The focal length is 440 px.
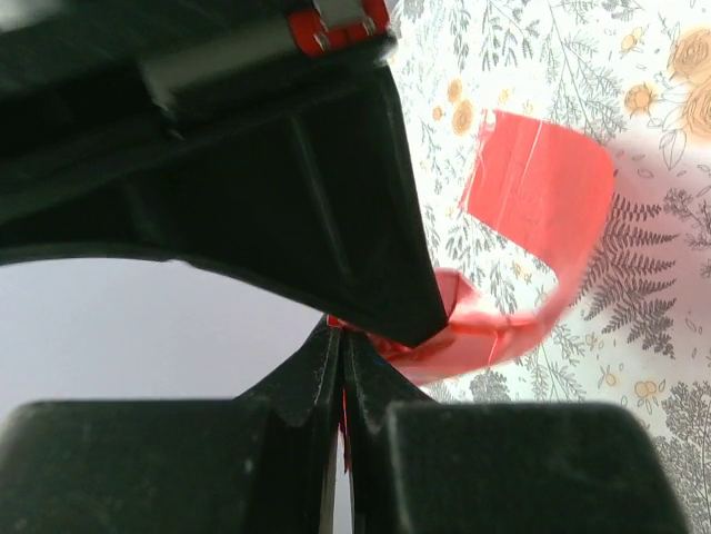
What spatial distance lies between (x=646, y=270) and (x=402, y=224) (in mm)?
278

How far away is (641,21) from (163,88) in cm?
37.0

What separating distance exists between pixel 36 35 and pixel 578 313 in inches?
15.28

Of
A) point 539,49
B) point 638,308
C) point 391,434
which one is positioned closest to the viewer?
point 391,434

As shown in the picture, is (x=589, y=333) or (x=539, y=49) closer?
(x=589, y=333)

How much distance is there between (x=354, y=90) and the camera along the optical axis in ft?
0.33

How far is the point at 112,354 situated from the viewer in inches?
21.57

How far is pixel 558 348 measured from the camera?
1.254ft

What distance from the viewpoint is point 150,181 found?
0.10m

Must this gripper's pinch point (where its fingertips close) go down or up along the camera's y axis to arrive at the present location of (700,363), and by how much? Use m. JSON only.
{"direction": "down", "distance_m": 0.042}

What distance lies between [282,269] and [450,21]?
0.53 meters

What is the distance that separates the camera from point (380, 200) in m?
0.12

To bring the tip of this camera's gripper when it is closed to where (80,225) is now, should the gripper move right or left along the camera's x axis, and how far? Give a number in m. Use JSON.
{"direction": "left", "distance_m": 0.055}

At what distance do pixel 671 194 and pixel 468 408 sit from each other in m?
0.34

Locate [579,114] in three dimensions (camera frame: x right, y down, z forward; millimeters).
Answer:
(194, -131, 360)

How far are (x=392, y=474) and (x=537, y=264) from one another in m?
0.41

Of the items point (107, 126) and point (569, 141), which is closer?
point (107, 126)

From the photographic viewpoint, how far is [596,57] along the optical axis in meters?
0.34

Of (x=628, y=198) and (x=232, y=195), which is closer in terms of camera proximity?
(x=232, y=195)

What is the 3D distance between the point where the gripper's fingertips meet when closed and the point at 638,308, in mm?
273

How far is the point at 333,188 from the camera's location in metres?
0.11

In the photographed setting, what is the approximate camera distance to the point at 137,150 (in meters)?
0.09

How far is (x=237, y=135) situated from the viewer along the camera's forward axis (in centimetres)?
9.5

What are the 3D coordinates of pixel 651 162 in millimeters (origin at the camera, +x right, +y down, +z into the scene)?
(217, -77, 306)

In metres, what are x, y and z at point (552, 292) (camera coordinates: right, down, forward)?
(0.181, 0.018, 0.381)

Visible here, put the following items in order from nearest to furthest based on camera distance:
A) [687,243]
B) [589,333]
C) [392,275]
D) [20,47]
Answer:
[20,47]
[392,275]
[687,243]
[589,333]

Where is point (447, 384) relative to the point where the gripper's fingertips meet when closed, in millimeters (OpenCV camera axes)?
(125, 121, 385)
